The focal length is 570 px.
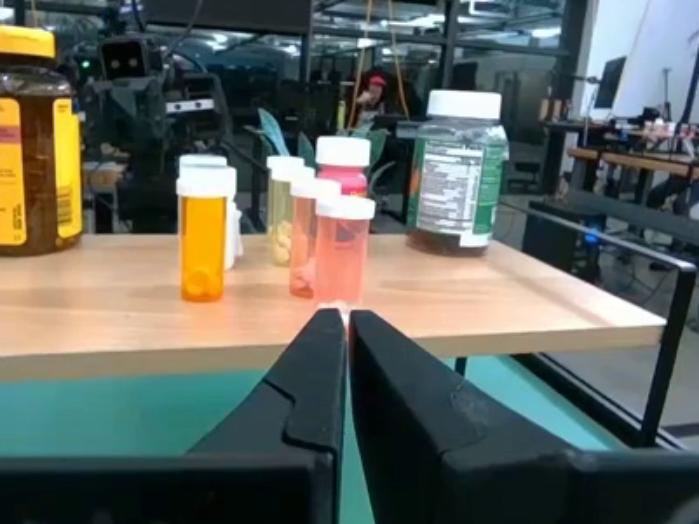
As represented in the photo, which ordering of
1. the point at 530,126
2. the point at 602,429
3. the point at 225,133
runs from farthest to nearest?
the point at 530,126, the point at 225,133, the point at 602,429

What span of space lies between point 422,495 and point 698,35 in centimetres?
470.6

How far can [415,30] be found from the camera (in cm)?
387.1

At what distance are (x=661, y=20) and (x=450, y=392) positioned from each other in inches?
187.47

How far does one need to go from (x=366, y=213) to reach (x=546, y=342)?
0.115 meters

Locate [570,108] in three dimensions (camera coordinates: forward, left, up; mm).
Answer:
(4253, -1613, 1128)

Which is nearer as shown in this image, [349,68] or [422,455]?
[422,455]

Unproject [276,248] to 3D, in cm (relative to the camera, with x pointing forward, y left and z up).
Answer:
(35.7, 4.7, 0.9)

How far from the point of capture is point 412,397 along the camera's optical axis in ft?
0.240

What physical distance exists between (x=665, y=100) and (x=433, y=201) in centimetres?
435.0

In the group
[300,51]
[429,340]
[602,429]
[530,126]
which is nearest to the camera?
[429,340]

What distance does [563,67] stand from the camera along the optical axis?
4385 millimetres

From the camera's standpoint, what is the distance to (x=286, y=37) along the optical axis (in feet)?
11.874

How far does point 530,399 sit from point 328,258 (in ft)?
1.086

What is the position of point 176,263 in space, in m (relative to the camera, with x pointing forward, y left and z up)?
(0.337, 0.105, -0.001)

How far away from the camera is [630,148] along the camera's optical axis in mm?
3528

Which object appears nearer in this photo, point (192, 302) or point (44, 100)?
point (192, 302)

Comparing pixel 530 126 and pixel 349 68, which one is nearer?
pixel 349 68

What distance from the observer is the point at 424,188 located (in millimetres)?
407

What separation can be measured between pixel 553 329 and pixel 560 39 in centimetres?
467.0

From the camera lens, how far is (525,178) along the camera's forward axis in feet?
15.053

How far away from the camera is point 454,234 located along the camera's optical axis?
0.405 m

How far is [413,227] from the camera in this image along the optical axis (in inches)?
16.55
